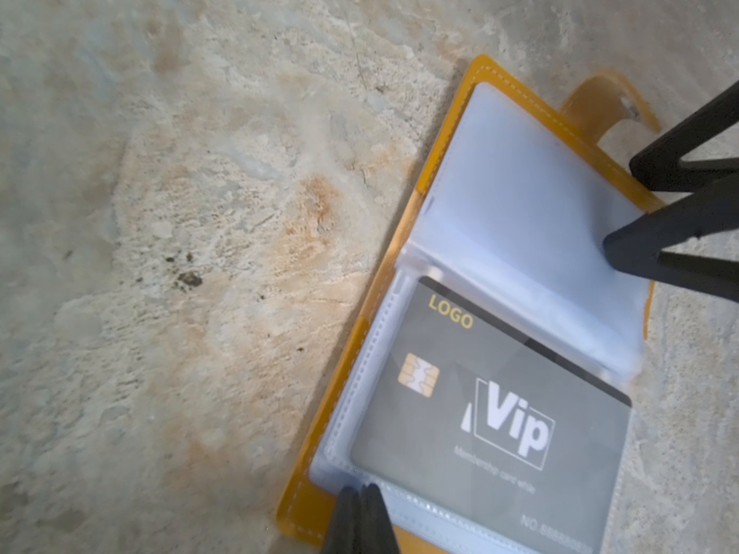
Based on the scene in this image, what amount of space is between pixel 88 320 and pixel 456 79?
14.3 cm

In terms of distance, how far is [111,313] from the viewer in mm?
90

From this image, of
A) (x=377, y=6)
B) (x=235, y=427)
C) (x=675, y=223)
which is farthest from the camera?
(x=377, y=6)

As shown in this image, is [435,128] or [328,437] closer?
[328,437]

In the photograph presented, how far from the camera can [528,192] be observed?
0.133 m

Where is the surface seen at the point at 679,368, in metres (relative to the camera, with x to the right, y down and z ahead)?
(0.126, 0.035, 0.147)

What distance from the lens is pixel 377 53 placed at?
0.436ft

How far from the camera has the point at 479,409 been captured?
0.105 m

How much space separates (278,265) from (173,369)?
39 millimetres

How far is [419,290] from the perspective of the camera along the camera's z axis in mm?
108

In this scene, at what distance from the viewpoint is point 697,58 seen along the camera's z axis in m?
0.192

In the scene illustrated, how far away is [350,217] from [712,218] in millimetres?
105

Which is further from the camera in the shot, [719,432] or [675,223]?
[719,432]

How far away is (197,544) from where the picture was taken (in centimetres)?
8.5

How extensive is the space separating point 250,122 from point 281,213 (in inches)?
1.14

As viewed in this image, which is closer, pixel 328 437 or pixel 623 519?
pixel 328 437

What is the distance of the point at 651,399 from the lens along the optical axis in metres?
0.139

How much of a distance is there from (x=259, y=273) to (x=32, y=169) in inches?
2.46

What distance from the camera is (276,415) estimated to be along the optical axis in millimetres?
97

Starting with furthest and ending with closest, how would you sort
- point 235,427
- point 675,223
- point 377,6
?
point 377,6, point 675,223, point 235,427

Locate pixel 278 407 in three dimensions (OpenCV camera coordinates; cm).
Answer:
(-2.6, 3.5, 9.8)

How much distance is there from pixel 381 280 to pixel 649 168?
4.83 inches

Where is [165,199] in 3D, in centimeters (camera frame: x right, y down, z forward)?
(-5.8, -2.0, 10.1)
